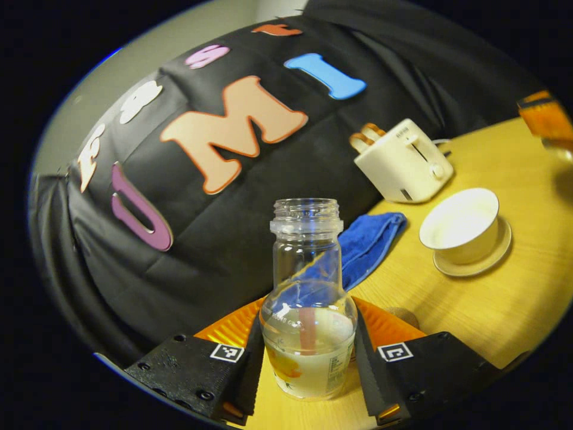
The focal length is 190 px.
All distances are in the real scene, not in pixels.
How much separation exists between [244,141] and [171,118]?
0.300 metres

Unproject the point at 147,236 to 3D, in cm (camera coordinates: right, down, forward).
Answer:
(-45.6, 7.3, 49.6)

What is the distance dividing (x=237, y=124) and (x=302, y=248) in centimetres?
49.9

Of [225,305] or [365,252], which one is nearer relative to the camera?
[365,252]

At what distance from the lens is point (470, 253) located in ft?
0.367

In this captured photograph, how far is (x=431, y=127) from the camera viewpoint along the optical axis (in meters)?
0.438

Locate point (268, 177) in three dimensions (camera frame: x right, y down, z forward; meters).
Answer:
(-0.049, -0.110, 0.489)

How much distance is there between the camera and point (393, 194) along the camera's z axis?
400mm

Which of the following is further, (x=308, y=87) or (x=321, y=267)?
(x=308, y=87)

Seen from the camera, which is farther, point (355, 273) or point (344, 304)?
point (355, 273)

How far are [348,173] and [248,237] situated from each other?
33.5 cm

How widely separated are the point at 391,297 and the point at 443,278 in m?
0.074

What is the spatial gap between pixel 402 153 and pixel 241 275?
525mm

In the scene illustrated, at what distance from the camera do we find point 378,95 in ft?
1.396

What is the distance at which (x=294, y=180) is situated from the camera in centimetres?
49.0

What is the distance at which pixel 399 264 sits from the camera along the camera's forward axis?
0.242 meters

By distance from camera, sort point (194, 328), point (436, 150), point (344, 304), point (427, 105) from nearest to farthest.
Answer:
1. point (344, 304)
2. point (436, 150)
3. point (427, 105)
4. point (194, 328)

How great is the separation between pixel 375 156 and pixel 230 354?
1.297ft

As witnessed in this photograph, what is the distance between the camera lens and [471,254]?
0.365ft

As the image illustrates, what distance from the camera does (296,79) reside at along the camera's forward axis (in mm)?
466

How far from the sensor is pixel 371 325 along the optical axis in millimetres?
86

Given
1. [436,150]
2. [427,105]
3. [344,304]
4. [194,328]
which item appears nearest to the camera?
[344,304]

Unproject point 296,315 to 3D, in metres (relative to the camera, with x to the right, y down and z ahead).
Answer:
(0.004, 0.061, 0.090)
